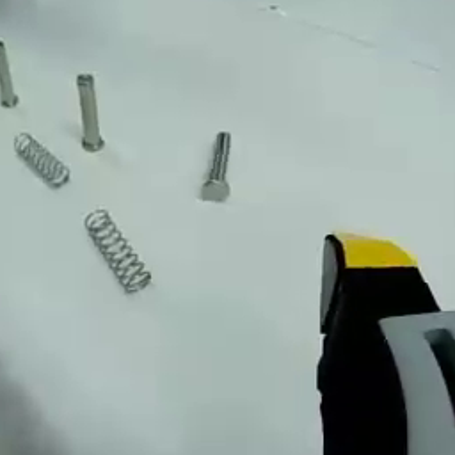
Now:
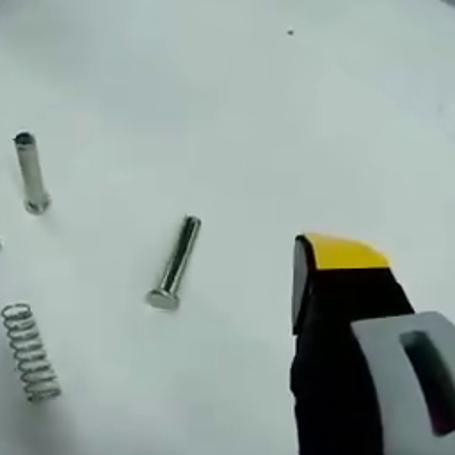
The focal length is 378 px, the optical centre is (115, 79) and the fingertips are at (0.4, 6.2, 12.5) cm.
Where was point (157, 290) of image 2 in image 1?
[209, 181]
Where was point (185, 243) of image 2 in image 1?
[221, 149]
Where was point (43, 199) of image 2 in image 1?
[98, 140]
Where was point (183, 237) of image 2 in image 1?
[219, 146]
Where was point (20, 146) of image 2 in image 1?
[81, 84]
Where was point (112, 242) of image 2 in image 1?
[162, 160]
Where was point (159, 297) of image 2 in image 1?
[212, 187]
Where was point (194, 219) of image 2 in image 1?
[225, 133]
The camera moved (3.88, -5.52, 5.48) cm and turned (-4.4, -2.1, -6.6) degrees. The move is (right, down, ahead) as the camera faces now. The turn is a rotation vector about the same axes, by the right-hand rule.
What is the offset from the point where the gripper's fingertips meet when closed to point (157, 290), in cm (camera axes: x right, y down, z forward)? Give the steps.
Same point in image 1: (209, 181)
Lens distortion: too large to triangulate
Estimated depth: about 17.4 cm
Right of the camera: about 2.1 cm
Down from the camera: about 11.0 cm
Offset = (right, down, depth) - fingertips = (2.1, 11.0, 17.4) - (0.4, 6.2, 12.5) = (1.7, 4.8, 4.9) cm
Between the fingers? no
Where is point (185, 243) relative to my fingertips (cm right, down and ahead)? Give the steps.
Same point in image 1: (221, 149)
Lens distortion: too large to triangulate
Estimated depth: about 19.8 cm
Right of the camera: about 3.9 cm
Down from the camera: about 9.3 cm
Offset = (right, down, depth) - fingertips = (3.9, 9.3, 19.8) - (0.4, 6.2, 12.5) = (3.5, 3.1, 7.3) cm
Between the fingers? no
